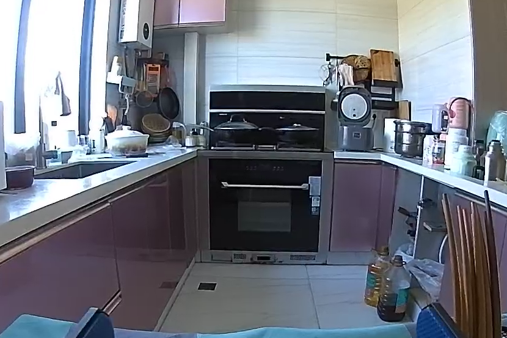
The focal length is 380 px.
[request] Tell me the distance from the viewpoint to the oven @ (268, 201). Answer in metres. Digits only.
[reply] 2.56
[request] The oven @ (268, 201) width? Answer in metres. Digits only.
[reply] 0.83
